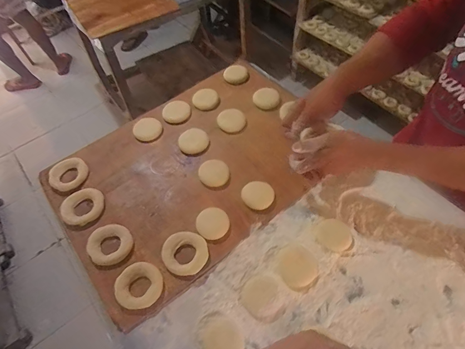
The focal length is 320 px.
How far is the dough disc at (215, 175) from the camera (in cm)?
68.4
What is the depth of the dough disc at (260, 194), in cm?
66.2
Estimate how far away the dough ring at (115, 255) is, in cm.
60.1
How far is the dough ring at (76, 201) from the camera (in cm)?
66.6
